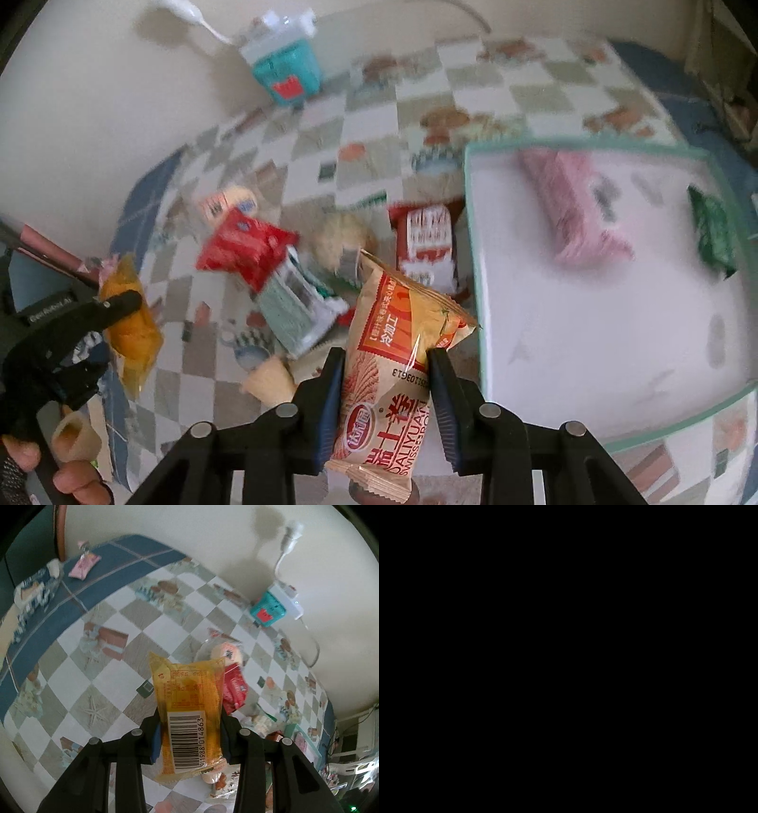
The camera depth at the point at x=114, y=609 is 23.5cm.
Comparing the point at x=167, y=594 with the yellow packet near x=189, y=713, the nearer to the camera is the yellow packet near x=189, y=713.
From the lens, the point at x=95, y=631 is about 20.9cm away.
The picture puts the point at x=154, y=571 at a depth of 30.5cm.
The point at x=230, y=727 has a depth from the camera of 8.6cm.
